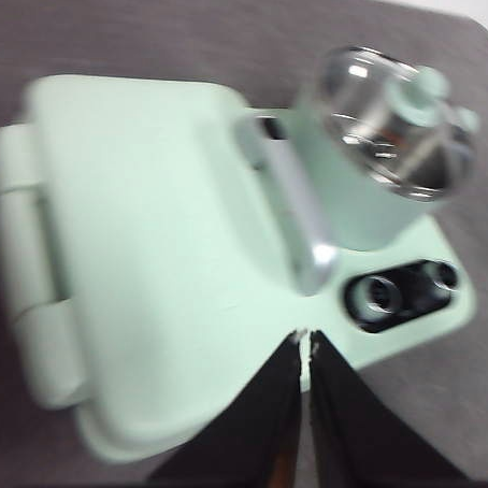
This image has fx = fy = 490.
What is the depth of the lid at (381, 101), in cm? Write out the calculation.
Physical span ≈ 15.0 cm
Opposite edges: (333, 53), (460, 180)
Span in pixels = √((460 − 333)² + (180 − 53)²) = 180 px
Depth = focal length × physical span ÷ span in pixels = 490 × 15.0 ÷ 180 = 40.8 cm
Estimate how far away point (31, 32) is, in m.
0.468
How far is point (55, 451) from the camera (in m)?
0.300
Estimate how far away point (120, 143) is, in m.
0.335
